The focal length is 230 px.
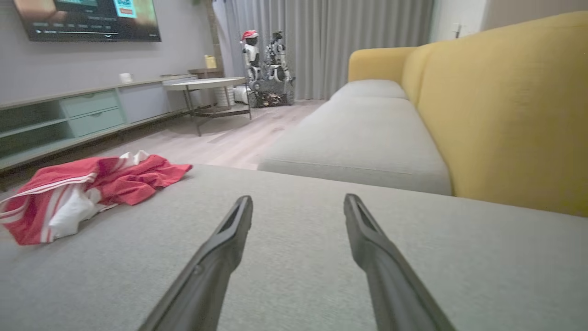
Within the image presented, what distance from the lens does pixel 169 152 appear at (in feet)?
5.91

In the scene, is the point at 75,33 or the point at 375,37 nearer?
the point at 75,33

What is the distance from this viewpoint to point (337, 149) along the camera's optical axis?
0.68 meters

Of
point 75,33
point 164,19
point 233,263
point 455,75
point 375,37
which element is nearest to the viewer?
point 233,263

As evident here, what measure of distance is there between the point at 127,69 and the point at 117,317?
114.08 inches

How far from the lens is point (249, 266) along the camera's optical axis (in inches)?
10.79

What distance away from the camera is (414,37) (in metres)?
2.97

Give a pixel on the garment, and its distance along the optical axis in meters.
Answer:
(83, 193), 0.383 meters

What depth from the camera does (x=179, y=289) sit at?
0.06 meters

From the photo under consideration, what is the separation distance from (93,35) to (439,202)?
9.371ft

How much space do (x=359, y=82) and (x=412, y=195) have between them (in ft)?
7.52

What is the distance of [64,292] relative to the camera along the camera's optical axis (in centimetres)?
26.6

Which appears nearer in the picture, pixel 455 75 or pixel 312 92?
pixel 455 75

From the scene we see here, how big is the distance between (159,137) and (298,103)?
2.07 m

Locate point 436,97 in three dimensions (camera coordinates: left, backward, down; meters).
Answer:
(-0.596, -0.935, -0.363)

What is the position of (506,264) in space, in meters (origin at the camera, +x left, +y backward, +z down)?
(-0.248, -0.254, 0.094)

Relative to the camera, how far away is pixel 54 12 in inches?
63.17

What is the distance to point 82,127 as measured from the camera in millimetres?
1717
